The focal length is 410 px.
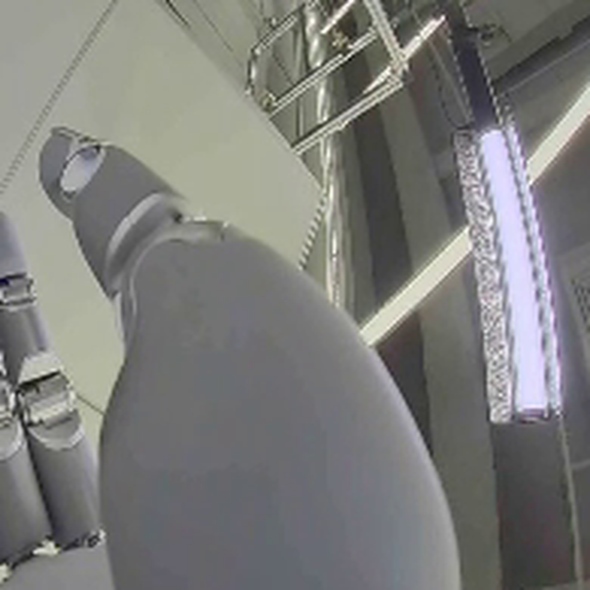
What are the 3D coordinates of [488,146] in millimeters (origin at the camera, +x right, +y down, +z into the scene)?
(336, -190, 670)

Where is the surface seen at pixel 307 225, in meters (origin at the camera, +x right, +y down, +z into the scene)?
(0.054, -0.225, 1.711)

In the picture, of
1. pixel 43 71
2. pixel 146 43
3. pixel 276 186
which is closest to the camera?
pixel 43 71

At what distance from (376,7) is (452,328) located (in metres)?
1.571

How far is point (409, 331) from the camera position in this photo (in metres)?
2.572

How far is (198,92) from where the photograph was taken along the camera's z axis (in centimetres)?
139.1

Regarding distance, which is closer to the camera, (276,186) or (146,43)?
(146,43)

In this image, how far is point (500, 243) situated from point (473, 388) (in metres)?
1.840

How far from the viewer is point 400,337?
8.453 ft

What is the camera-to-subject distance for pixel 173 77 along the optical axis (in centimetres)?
132.4

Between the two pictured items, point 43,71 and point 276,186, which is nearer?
point 43,71

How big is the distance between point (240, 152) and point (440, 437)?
1649 mm

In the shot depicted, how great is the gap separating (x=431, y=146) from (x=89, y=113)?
225.7 cm

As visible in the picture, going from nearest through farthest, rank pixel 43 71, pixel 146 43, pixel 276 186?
pixel 43 71
pixel 146 43
pixel 276 186

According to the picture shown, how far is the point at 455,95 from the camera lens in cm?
271.2

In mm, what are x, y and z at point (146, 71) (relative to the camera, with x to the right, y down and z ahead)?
(-465, -620, 1252)

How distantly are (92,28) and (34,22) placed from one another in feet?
0.642

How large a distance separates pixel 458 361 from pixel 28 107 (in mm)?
2334

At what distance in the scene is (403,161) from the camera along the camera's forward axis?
277.9 centimetres

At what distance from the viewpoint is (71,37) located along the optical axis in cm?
107.9

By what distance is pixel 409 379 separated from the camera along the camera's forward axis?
2.489m

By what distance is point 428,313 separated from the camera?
2544 mm
